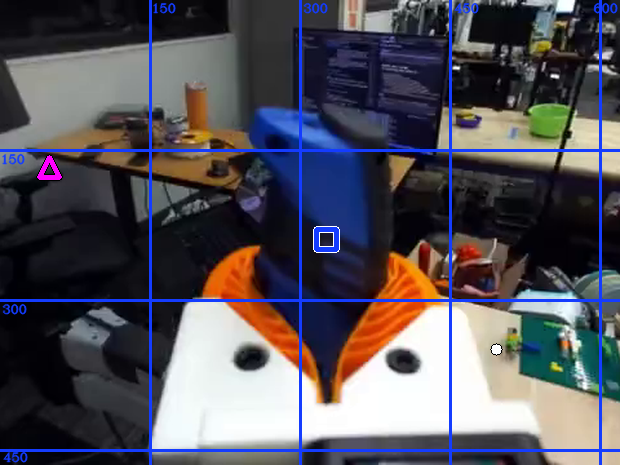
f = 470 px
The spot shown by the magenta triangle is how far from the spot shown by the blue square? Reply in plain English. Best guess: 2.39 metres.
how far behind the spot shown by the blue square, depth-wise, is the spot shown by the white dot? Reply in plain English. The spot shown by the white dot sits 0.66 metres further back.
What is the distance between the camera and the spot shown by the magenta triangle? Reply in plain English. Roughly 2.20 metres from the viewpoint.
